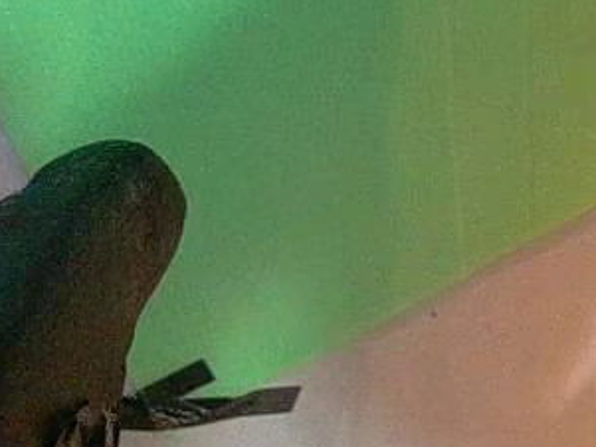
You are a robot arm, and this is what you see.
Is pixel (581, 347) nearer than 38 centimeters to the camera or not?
nope

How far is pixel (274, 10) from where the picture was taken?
28.5 centimeters

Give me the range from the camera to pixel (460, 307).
45.7 centimeters

